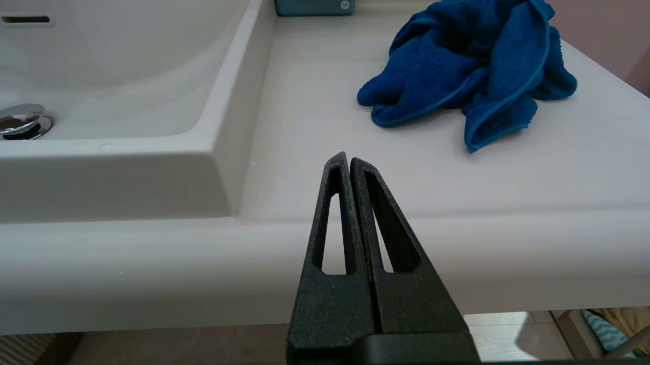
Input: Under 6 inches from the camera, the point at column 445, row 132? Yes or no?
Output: no
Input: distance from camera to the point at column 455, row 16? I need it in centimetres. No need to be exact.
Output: 31 centimetres
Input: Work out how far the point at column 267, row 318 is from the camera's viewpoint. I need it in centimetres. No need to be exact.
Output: 22 centimetres
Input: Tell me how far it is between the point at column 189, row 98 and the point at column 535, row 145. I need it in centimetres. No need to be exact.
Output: 36 centimetres
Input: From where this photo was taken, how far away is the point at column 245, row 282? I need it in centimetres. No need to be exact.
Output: 20 centimetres
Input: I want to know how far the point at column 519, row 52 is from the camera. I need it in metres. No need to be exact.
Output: 0.28 metres
